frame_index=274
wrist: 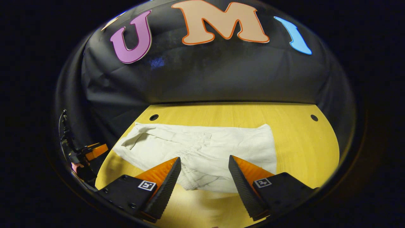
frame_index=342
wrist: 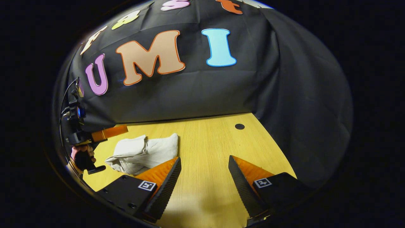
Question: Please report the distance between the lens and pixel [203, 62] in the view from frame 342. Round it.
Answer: That's 41 cm.

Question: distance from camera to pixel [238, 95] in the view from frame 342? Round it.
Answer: That's 54 cm.

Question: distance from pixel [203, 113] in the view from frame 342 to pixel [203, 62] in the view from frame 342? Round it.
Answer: They're about 33 cm apart.

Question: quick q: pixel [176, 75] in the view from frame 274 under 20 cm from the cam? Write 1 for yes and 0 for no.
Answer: 0

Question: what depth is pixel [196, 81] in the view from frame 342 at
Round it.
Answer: Depth: 48 cm.

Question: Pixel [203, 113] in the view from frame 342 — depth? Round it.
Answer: Maybe 61 cm.

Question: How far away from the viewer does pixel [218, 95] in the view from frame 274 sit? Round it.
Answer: 47 cm.

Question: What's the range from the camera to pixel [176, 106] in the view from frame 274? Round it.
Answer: Close to 62 cm.

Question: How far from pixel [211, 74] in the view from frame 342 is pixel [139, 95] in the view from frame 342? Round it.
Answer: Just about 42 cm.

